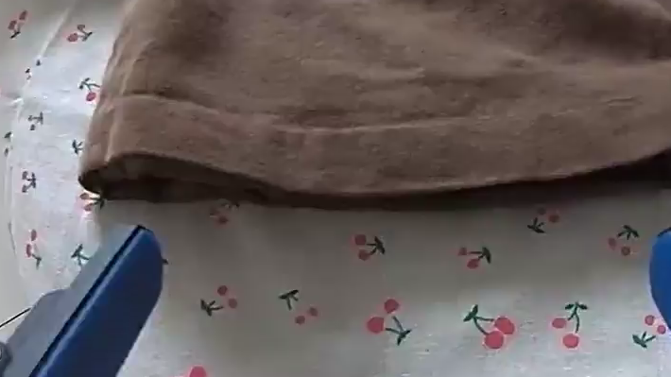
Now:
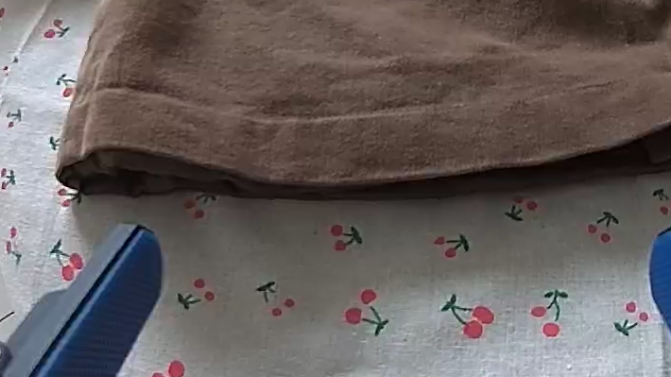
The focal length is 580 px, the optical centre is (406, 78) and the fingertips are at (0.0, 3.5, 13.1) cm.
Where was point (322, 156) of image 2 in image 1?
[350, 166]
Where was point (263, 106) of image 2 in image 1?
[290, 115]
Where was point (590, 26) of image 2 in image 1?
[614, 42]
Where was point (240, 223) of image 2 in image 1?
[264, 231]
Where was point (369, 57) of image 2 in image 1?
[397, 68]
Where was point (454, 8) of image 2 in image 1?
[479, 21]
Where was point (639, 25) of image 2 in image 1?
[662, 41]
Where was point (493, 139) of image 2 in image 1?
[519, 152]
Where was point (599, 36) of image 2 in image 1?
[623, 51]
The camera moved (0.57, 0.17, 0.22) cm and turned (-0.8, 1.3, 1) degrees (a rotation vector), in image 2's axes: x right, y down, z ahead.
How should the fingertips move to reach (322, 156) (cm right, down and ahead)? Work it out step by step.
In image 1: (350, 166)
Lens distortion: small
Without the rotation = (350, 166) rotated by (0.8, -1.3, -1) degrees = (338, 159)
Disparity in x = 338 − 322 = 16 px
Pixels from centre = 338 − 406 = -68 px
Depth = (focal length × move right − pixels from centre × move ahead) ÷ disparity = (580 × 0.57 − (-68) × 0.22) ÷ 16 = (330.6 − (-14.96)) ÷ 16 = 345.56 ÷ 16 = 21.6 cm
Right of the camera = (x − centre x) × depth ÷ focal length = (322 − 406) × 21.6 ÷ 580 = -3.1 cm
Down from the camera = (y − centre y) × depth ÷ focal length = (156 − 78) × 21.6 ÷ 580 = 2.9 cm
From the fingertips = (right, down, depth) − fingertips = (-3.1, 2.9, 21.6) − (0.0, 3.5, 13.1) = (-3.1, -0.6, 8.5) cm
If I closed now, would that point be between the fingertips? no
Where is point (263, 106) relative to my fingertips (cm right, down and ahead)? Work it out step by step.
In image 1: (290, 115)
Lens distortion: too large to triangulate
Estimated depth ≈ 23.1 cm
Right of the camera = (x − centre x) × depth ÷ focal length = (263 − 406) × 23.1 ÷ 580 = -5.7 cm
Down from the camera = (y − centre y) × depth ÷ focal length = (106 − 78) × 23.1 ÷ 580 = 1.1 cm
From the fingertips = (right, down, depth) − fingertips = (-5.7, 1.1, 23.1) − (0.0, 3.5, 13.1) = (-5.7, -2.4, 10.0) cm
If I closed now, would that point be between the fingertips? no
